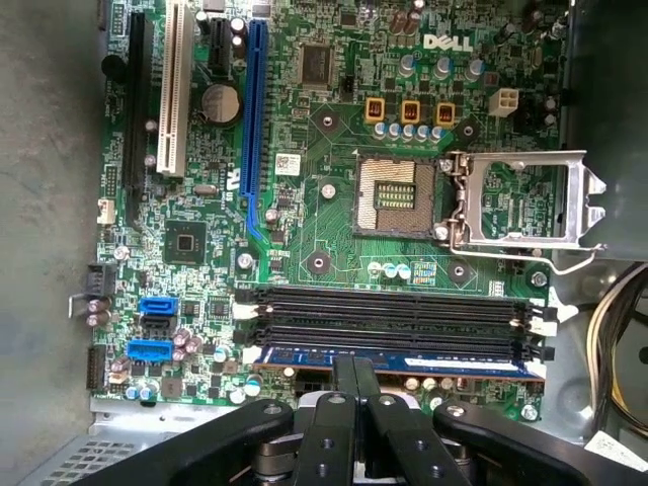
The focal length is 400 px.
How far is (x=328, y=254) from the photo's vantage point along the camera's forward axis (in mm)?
214

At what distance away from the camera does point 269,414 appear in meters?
0.105

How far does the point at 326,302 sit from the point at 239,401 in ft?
0.235

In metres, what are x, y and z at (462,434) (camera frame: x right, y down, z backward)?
(0.035, 0.048, -0.101)

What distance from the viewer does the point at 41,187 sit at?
176 mm

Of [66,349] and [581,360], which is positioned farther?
[581,360]

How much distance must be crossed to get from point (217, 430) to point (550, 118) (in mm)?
207

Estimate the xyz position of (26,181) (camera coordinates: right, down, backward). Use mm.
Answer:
(-126, -28, -168)

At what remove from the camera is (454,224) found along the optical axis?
209mm

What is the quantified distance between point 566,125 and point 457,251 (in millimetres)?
96

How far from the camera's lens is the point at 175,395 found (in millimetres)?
213

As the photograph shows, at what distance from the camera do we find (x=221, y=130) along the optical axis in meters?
0.213

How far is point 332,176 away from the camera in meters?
0.214

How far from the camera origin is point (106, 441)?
0.684 ft

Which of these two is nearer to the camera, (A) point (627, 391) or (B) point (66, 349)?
(B) point (66, 349)

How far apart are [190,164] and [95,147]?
0.051 meters

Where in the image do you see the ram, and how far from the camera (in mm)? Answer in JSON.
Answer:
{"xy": [405, 358], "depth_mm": 202}
